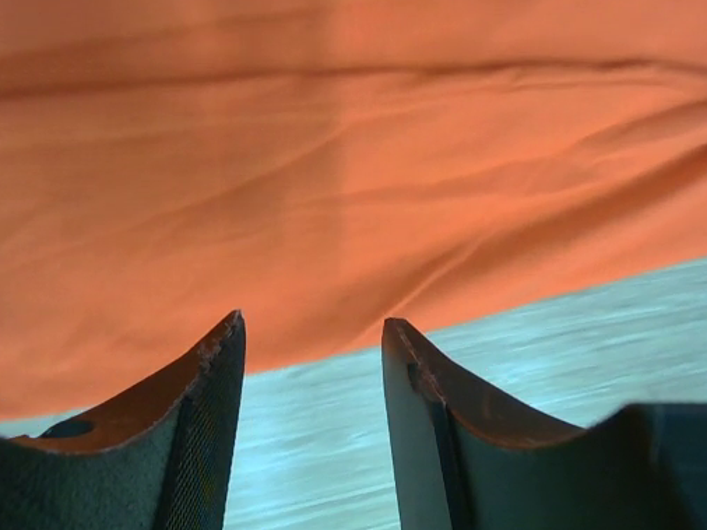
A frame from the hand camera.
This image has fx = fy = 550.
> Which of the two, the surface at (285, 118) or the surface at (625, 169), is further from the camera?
surface at (625, 169)
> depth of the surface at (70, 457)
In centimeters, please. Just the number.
4.3
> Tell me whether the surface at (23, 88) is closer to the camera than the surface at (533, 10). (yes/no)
yes
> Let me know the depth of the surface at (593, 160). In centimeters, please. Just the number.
21.4
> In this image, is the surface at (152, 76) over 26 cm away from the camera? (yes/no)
no
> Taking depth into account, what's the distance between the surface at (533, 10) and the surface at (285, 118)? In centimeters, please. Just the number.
8.7
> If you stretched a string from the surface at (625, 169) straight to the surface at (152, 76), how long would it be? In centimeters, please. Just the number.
17.9
